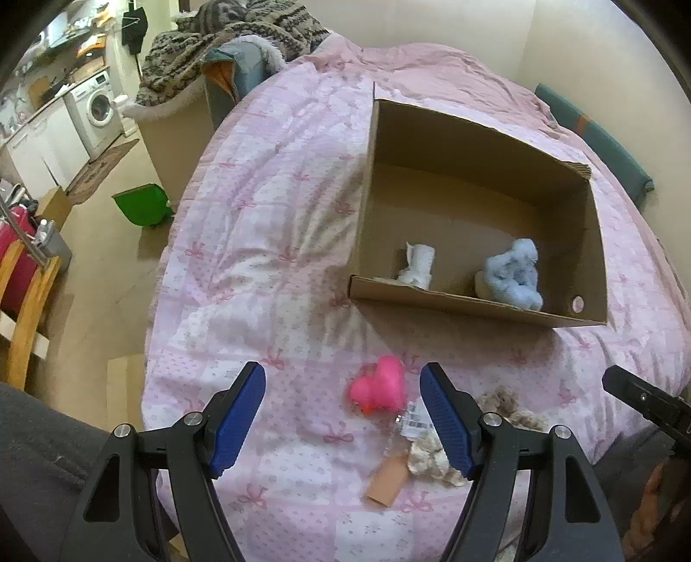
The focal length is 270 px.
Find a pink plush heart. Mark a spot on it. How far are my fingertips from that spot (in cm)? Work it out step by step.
Where the fingertips would meet: at (342, 363), depth ≈ 13.1 cm
Pink plush heart: at (378, 385), depth ≈ 19.3 cm
Ahead = object depth − fingertip depth = 19.3 − 13.1 = 6.2 cm
Right of the fingertips ≈ 2.8 cm
Down from the fingertips ≈ 3.5 cm
Total distance = √(ahead² + right² + down²) = √(6.2² + 2.8² + 3.5²) = 7.7 cm
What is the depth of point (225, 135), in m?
0.334
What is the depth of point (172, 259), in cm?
26.9
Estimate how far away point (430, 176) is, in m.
0.305
